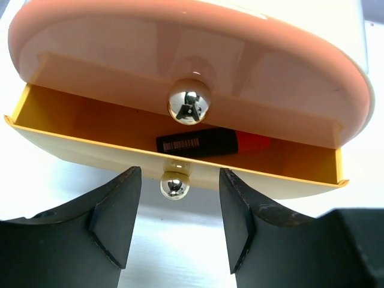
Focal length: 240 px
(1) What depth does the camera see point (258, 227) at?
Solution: approximately 6.5cm
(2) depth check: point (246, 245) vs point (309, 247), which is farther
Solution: point (246, 245)
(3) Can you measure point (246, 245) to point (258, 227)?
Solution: approximately 1.5cm
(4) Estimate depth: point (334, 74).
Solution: approximately 9.4cm
